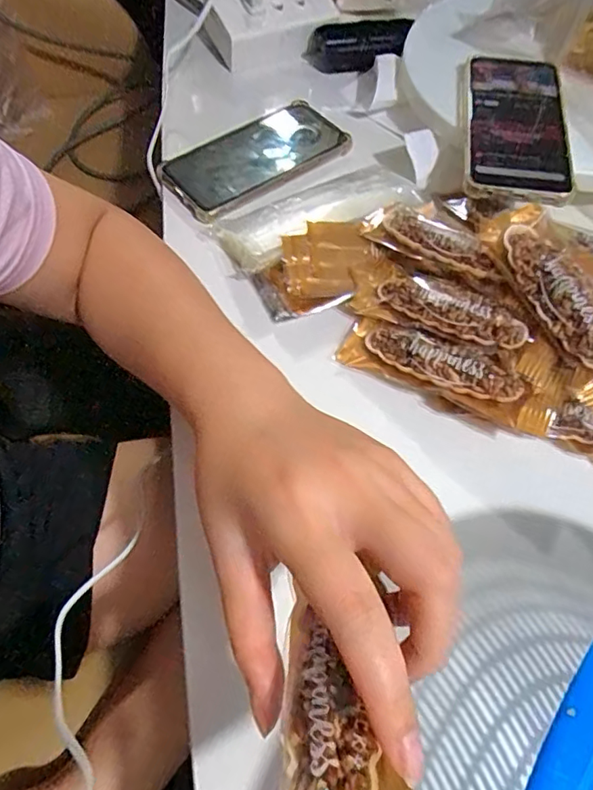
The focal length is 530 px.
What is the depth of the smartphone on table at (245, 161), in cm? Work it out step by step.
Edge pixels: (177, 197), (333, 123)
Physical size parallel to the image plane ≈ 15.2 cm
Size in pixels = √((333 − 177)² + (197 − 123)²) = 173 px
Distance = focal length × physical size / size in pixels = 530 × 15.2 / 173 = 46.6 cm
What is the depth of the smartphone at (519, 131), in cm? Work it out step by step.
Edge pixels: (519, 59), (519, 200)
Physical size parallel to the image plane ≈ 11.7 cm
Size in pixels = 200 − 59 = 141 px
Distance = focal length × physical size / size in pixels = 530 × 11.7 / 141 = 44.0 cm
